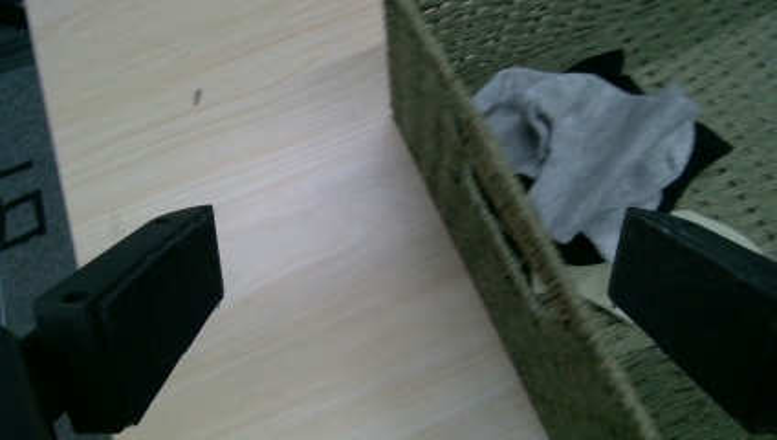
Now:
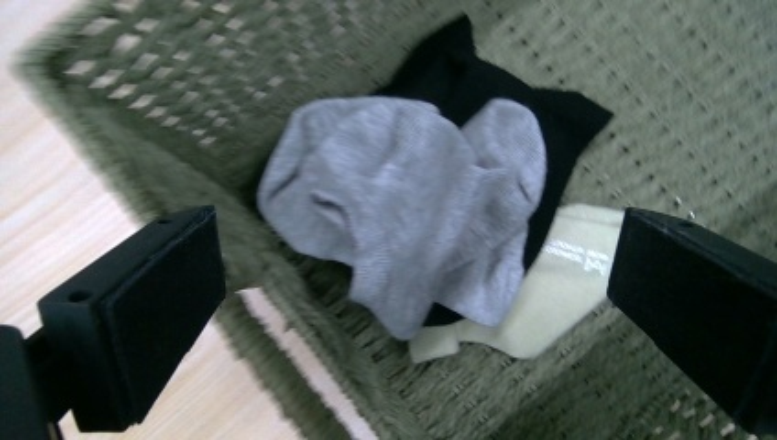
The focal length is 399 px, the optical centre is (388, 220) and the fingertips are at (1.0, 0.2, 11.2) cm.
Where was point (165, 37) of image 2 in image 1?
out of view
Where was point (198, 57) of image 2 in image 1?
[452, 12]
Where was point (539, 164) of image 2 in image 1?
[687, 145]
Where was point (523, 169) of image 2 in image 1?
[673, 147]
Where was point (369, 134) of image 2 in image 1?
[564, 90]
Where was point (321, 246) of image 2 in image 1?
[510, 158]
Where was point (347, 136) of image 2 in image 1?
[544, 90]
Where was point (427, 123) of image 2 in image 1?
[609, 94]
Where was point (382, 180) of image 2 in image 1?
[566, 124]
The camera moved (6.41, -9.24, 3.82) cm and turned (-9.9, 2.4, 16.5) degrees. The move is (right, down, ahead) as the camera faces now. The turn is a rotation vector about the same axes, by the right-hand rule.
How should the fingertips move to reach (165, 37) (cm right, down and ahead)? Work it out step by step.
Match in image 1: out of view, so can't triangulate
Depth ≈ 14.2 cm
Right of the camera = (x − centre x) × depth / focal length = (165 − 388) × 14.2 / 399 = -7.9 cm
Down from the camera = (y − centre y) × depth / focal length = (37 − 220) × 14.2 / 399 = -6.5 cm
Offset = (right, down, depth) − fingertips = (-7.9, -6.5, 14.2) − (1.0, 0.2, 11.2) = (-8.9, -6.7, 3.0) cm
Between the fingers? no
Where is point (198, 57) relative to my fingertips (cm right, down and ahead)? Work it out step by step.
Match in image 1: (452, 12)
Lens distortion: small
Corrected for the turn = (452, 12) rotated by (9.9, -2.4, -16.5) degrees = (362, -93)
Disparity in x = 362 − 198 = 164 px
Pixels from centre = 362 − 388 = -26 px
Depth = (focal length × move right − pixels from centre × move ahead) / disparity = (399 × 6.41 − (-26) × 3.82) / 164 = (2557.59 − (-99.32)) / 164 = 2656.91 / 164 = 16.2 cm
Right of the camera = (x − centre x) × depth / focal length = (198 − 388) × 16.2 / 399 = -7.7 cm
Down from the camera = (y − centre y) × depth / focal length = (57 − 220) × 16.2 / 399 = -6.6 cm
Offset = (right, down, depth) − fingertips = (-7.7, -6.6, 16.2) − (1.0, 0.2, 11.2) = (-8.7, -6.8, 5.0) cm
Between the fingers? no
